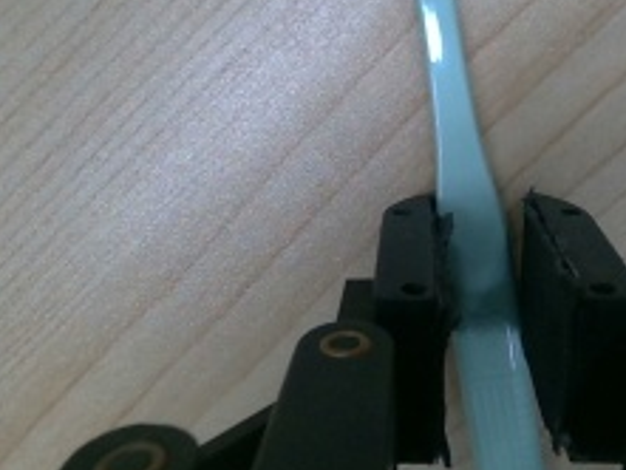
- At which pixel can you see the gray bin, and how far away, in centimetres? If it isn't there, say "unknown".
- unknown
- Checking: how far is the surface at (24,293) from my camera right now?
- Around 12.9 centimetres.
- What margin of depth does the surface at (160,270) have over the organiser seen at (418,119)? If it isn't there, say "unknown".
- unknown
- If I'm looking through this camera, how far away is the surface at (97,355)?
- Around 12.9 centimetres.
